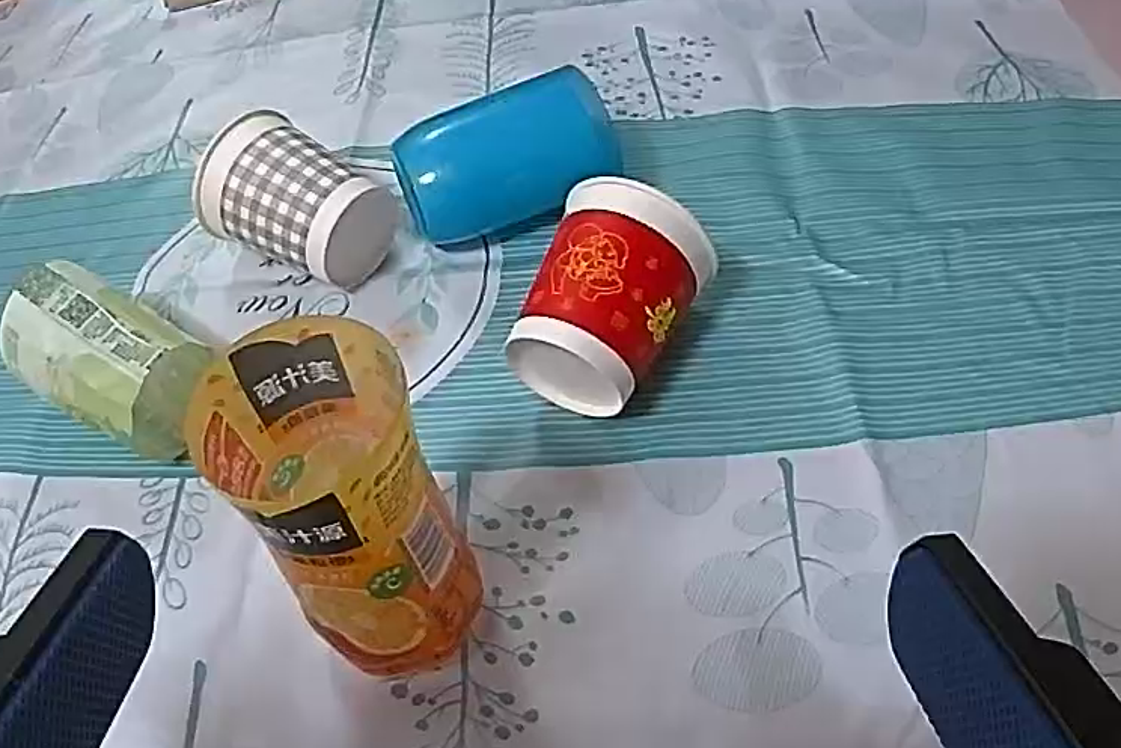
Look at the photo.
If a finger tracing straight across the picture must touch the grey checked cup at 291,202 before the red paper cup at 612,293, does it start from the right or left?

left

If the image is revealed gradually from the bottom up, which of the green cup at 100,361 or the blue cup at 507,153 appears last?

the blue cup

